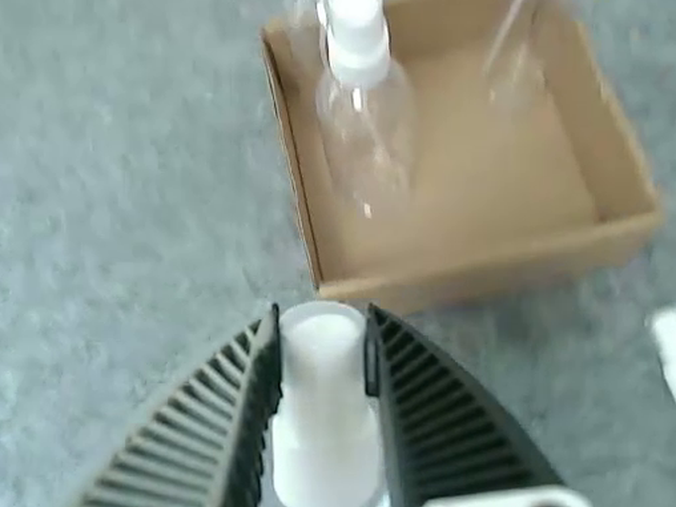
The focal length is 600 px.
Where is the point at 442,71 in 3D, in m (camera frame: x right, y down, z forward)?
(0.063, -0.110, 0.362)

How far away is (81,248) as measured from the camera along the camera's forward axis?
346 millimetres

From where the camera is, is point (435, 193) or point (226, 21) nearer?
point (435, 193)

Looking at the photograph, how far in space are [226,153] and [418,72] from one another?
0.411 feet

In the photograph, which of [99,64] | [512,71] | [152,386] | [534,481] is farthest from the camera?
[99,64]

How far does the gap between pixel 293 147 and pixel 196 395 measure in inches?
9.48

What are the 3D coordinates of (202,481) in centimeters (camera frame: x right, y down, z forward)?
(-1.9, 3.3, 8.7)

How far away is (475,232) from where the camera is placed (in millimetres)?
321

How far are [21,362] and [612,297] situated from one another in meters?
0.308

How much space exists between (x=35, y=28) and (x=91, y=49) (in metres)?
0.049

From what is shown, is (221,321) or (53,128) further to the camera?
(53,128)

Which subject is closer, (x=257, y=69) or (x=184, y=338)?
(x=184, y=338)

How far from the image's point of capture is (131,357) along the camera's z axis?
1.037 ft

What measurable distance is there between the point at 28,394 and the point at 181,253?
0.105m

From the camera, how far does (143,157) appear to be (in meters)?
0.365

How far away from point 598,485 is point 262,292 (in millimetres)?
186

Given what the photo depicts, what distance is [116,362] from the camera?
316 millimetres

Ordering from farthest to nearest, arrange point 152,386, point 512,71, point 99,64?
1. point 99,64
2. point 512,71
3. point 152,386

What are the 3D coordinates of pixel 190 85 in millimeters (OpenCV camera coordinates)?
(-92, -105, 382)

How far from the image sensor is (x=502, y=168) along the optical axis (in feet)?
1.095

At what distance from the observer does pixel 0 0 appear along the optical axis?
16.94 inches

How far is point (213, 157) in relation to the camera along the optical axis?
1.179 ft

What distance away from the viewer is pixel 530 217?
32.1cm
